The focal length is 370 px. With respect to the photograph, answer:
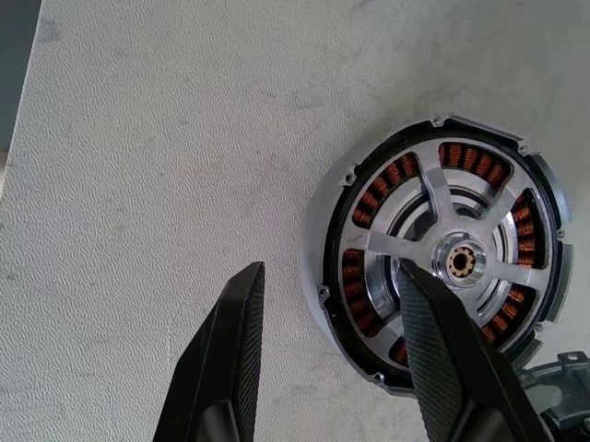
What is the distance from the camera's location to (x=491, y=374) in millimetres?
62

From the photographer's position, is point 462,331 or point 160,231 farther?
point 160,231

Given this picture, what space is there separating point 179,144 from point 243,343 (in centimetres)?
8.8

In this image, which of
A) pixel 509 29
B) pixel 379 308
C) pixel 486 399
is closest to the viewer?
pixel 486 399

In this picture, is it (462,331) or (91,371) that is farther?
(91,371)

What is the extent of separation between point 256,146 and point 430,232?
69 millimetres

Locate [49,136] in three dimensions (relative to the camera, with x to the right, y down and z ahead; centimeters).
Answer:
(-8.2, -2.9, 12.2)

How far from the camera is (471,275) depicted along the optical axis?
121mm

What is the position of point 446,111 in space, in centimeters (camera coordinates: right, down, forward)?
(7.0, -4.9, 16.4)

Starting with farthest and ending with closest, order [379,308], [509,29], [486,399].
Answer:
[509,29] → [379,308] → [486,399]

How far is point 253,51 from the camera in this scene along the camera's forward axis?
0.137 metres

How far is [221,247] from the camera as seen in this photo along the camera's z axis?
137 millimetres

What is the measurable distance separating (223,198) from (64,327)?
71 millimetres

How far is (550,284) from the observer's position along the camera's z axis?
0.457 ft

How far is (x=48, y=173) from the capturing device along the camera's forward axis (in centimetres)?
12.3

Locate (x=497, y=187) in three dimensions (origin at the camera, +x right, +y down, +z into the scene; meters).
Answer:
(0.073, -0.012, 0.128)

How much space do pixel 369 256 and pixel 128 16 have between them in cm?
11.9

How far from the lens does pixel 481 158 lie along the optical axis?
0.127 metres

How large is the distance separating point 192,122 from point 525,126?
0.513ft

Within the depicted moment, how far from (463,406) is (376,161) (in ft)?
0.295

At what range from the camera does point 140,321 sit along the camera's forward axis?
13.2 centimetres

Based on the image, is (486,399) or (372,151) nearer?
(486,399)

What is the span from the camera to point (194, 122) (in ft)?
0.437
